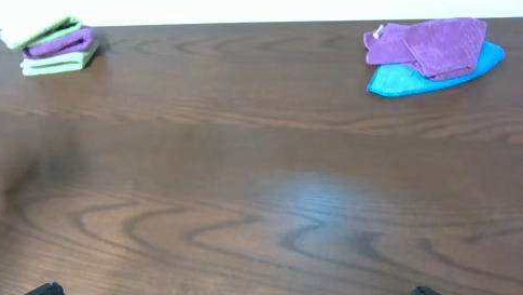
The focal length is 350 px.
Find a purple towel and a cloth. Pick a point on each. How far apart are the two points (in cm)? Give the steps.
Purple towel: pixel (76, 41), depth ≈ 78.2 cm
Cloth: pixel (70, 62), depth ≈ 79.8 cm
Difference across the image ≈ 4.5 cm
Depth difference = 79.8 - 78.2 = 1.6 cm
Distance = √(difference across the image² + depth difference²) = √(4.5² + 1.6²) = 4.8 cm
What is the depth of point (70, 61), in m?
0.796
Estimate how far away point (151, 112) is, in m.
0.675
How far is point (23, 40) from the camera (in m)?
0.743
